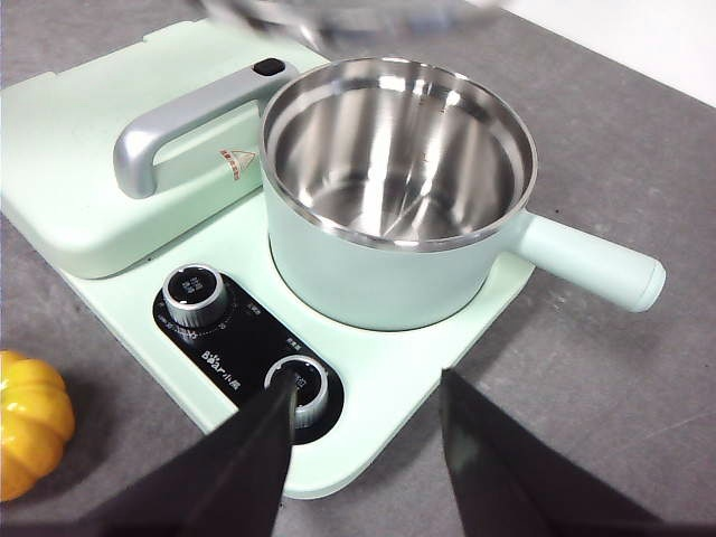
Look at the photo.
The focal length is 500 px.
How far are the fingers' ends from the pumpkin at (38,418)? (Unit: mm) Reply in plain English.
The Euclidean distance from the gripper fingertips to the pumpkin at (38,418) is 232 millimetres.
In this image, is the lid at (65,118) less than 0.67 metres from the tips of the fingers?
Yep.
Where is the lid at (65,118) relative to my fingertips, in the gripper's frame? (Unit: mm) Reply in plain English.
In the tool frame, the offset from the fingertips to the lid at (65,118) is 205 millimetres left, 42 millimetres up and 254 millimetres forward.
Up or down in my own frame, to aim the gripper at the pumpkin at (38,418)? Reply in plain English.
To aim directly at the pumpkin at (38,418), the end effector must shift, in its own frame, down.
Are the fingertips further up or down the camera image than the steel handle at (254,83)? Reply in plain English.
In the camera image, the fingertips appear further down.
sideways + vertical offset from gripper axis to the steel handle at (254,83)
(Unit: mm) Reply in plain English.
To center the steel handle at (254,83) on the tool axis, the gripper moves 73 millimetres left and 64 millimetres up.
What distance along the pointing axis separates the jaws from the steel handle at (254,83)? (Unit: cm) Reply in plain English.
Projected onto the approach axis, the distance from the fingertips to the steel handle at (254,83) comes to 24.4 centimetres.
